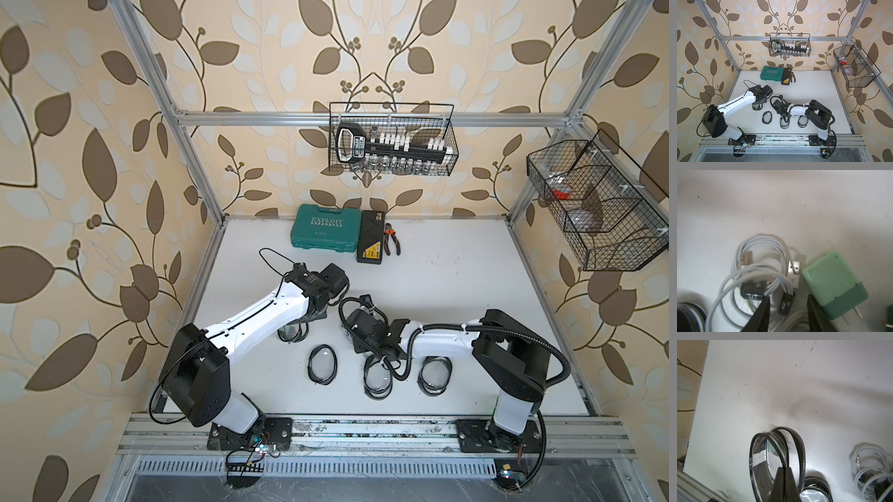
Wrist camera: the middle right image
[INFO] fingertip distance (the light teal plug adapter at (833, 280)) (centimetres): 5.0
